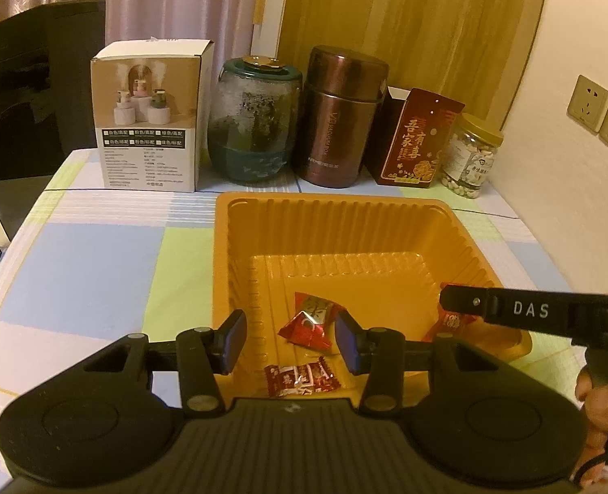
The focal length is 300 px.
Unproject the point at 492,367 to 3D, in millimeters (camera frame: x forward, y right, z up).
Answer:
(70, 54, -35)

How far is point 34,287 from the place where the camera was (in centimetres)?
21.8

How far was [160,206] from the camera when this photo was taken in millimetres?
343

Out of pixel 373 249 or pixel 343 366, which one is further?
pixel 373 249

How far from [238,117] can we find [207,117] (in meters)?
0.04

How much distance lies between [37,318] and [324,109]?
41.1 cm

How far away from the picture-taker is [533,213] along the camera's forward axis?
1.581ft

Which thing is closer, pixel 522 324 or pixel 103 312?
pixel 522 324

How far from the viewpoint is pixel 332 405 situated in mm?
61

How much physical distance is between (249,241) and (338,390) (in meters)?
0.17

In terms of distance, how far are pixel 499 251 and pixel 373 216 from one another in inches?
9.95

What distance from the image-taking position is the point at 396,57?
407mm

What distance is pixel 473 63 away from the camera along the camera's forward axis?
42.3cm

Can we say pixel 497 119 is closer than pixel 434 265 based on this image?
No

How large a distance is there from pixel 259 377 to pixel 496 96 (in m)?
0.65

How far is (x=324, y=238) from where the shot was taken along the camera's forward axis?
0.33 metres

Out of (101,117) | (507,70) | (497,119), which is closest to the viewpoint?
(101,117)

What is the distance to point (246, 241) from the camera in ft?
1.00

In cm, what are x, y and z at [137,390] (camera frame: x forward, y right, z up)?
(5.8, -3.9, -3.4)

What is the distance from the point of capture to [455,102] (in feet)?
1.23

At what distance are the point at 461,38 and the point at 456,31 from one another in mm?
19

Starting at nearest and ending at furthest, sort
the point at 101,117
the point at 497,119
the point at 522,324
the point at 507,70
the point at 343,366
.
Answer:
the point at 522,324 < the point at 343,366 < the point at 101,117 < the point at 507,70 < the point at 497,119

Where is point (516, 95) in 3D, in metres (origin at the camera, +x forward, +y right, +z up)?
(0.474, 0.462, 0.323)
